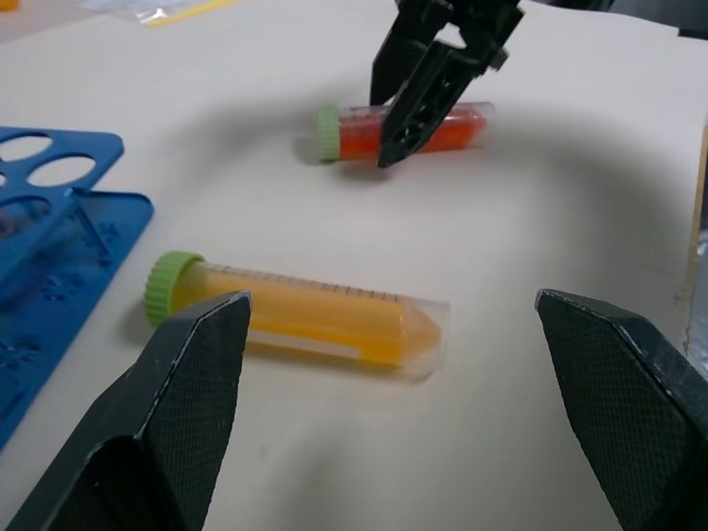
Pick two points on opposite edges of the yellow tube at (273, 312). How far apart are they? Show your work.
Actual size ≈ 12.1 cm
Edge pixels: (146, 287), (444, 346)
Size in pixels = √((444 - 146)² + (346 - 287)²) = 304 px
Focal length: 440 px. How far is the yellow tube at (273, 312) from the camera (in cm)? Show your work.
Depth = focal length × actual size / size in pixels = 440 × 12.1 / 304 = 17.5 cm
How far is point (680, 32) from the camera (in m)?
0.475
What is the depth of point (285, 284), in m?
0.180
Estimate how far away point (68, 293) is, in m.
0.196
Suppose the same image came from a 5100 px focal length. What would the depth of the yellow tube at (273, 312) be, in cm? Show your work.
Depth = focal length × actual size / size in pixels = 5100 × 12.1 / 304 = 203.0 cm
